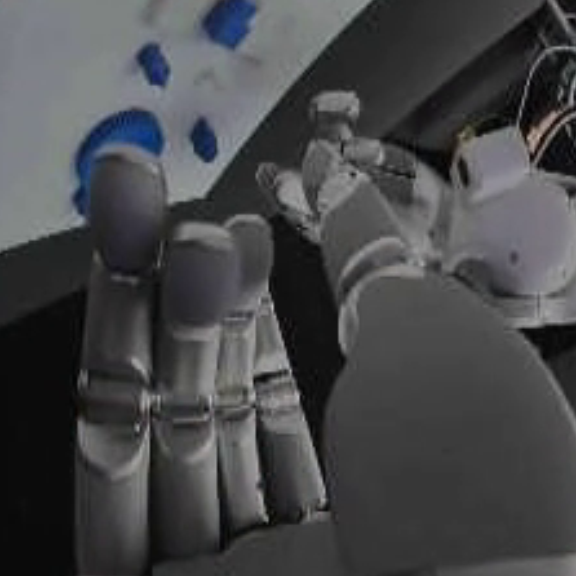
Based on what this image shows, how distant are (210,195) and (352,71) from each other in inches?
7.84

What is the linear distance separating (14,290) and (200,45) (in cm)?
23.8

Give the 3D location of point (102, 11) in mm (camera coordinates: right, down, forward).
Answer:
(-85, -99, 128)

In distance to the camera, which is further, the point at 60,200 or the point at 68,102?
the point at 60,200

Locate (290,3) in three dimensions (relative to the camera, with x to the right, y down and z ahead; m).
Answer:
(-0.001, -0.146, 0.198)

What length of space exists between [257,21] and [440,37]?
30.7 cm

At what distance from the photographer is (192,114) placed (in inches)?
9.66

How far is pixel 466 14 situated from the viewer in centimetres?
34.8

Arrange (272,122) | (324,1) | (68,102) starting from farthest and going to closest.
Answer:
1. (272,122)
2. (324,1)
3. (68,102)

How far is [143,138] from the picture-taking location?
20.4 cm

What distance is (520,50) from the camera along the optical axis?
108.7cm

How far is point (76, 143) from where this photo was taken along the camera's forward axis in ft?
0.60

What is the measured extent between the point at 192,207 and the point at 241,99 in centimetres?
16.3

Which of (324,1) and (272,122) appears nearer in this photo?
(324,1)

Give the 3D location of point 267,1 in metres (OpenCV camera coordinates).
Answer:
(-0.015, -0.137, 0.184)

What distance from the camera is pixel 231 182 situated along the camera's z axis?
0.42 metres

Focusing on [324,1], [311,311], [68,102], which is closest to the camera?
[68,102]

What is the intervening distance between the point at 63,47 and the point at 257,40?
0.411ft

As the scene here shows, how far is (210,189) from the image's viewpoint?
15.70 inches

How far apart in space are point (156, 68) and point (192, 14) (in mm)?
29

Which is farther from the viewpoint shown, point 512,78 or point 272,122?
point 512,78

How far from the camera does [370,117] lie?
0.52 metres

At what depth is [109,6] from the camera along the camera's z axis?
0.421ft
